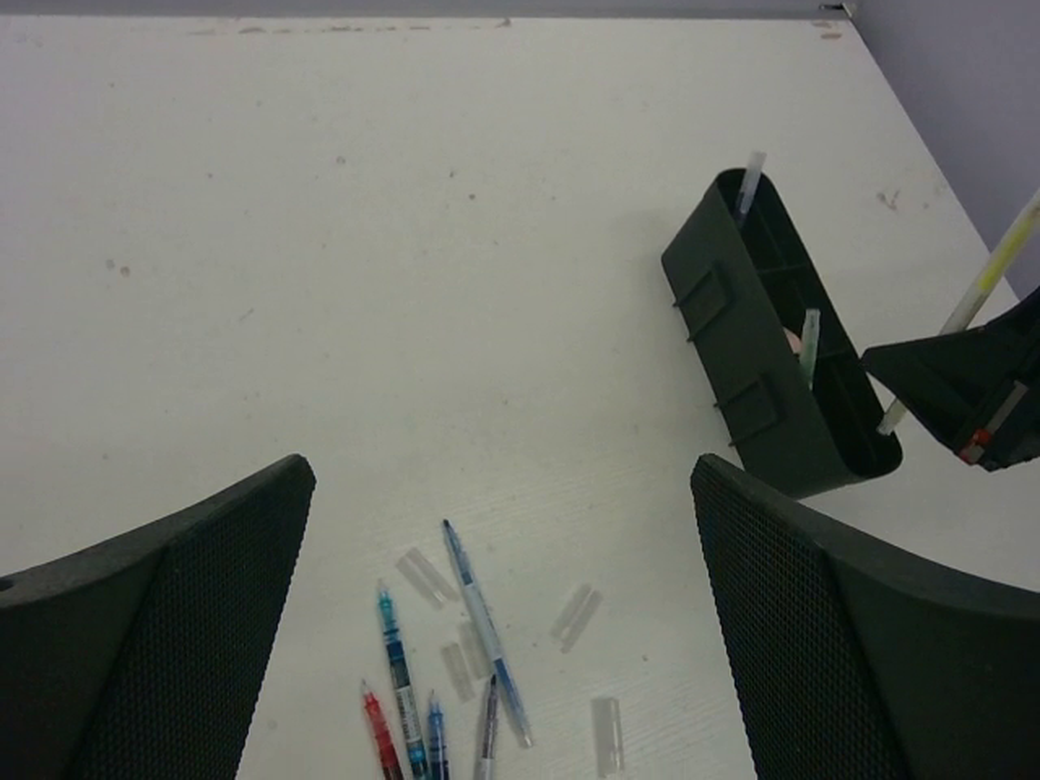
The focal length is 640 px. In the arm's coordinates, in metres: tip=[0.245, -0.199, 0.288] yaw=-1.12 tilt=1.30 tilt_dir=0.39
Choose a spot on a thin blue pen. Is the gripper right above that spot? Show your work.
Thin blue pen: at (439, 743)
Going straight down, the gripper lands at: (412, 623)
Gap right in the picture ≈ 0.020 m
Gap up in the picture ≈ -0.066 m
Picture right, in the arm's axes = (cos(yaw), sin(yaw)) = (cos(-1.12), sin(-1.12)) = (0.436, -0.900)
Picture up, in the arm's axes = (-sin(yaw), cos(yaw)) = (0.900, 0.436)
Move = gap right * picture right + gap up * picture up = 0.020 * (0.436, -0.900) + (-0.066) * (0.900, 0.436) = (-0.051, -0.047) m
New position = tip + move = (0.245, -0.199) + (-0.051, -0.047) = (0.194, -0.246) m
Length of the move = sqrt((-0.051)^2 + (-0.047)^2) = 0.069 m
Lined up (within 0.02 m)? 0.069 >= 0.02, so no
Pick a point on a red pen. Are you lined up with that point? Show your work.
Red pen: at (384, 743)
Going straight down, the gripper lands at: (412, 623)
Gap right in the picture ≈ -0.011 m
Gap up in the picture ≈ -0.066 m
Picture right, in the arm's axes = (cos(yaw), sin(yaw)) = (cos(-1.12), sin(-1.12)) = (0.436, -0.900)
Picture up, in the arm's axes = (-sin(yaw), cos(yaw)) = (0.900, 0.436)
Move = gap right * picture right + gap up * picture up = -0.011 * (0.436, -0.900) + (-0.066) * (0.900, 0.436) = (-0.064, -0.019) m
New position = tip + move = (0.245, -0.199) + (-0.064, -0.019) = (0.181, -0.218) m
Length of the move = sqrt((-0.064)^2 + (-0.019)^2) = 0.067 m
Lined up (within 0.02 m)? 0.067 >= 0.02, so no
